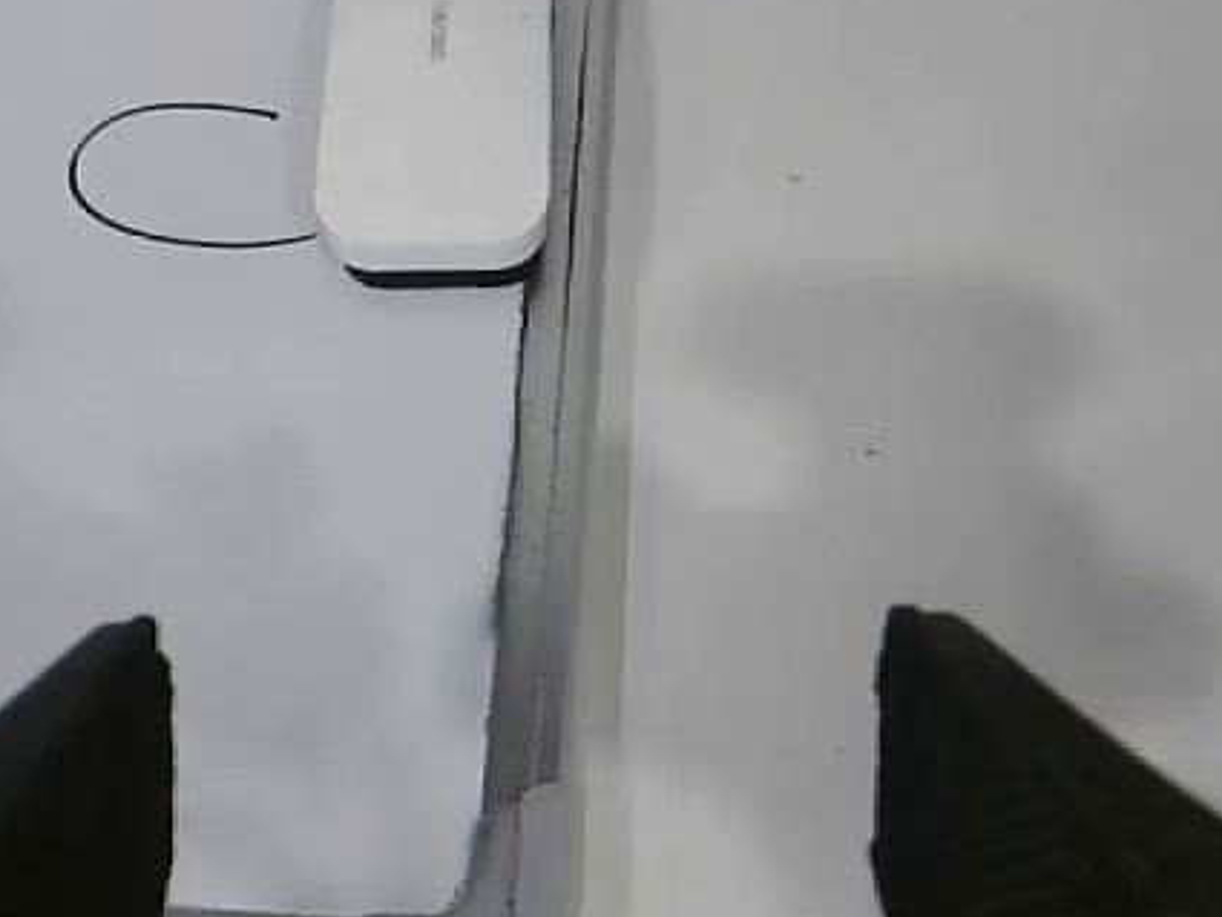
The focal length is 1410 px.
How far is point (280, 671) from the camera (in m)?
0.310
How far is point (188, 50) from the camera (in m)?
0.432
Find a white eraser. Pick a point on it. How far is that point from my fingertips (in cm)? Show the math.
Where the fingertips would meet: pixel (516, 708), depth: about 12.1 cm
White eraser: pixel (438, 64), depth: about 38.2 cm
Forward = object depth - fingertip depth = 38.2 - 12.1 = 26.1 cm
Right of the fingertips: about -2.4 cm
Down from the fingertips: about -12.0 cm
Distance = sqrt(forward^2 + right^2 + down^2) = sqrt(26.1^2 + (-2.4)^2 + (-12.0)^2) = 28.8 cm
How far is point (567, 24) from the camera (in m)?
0.435
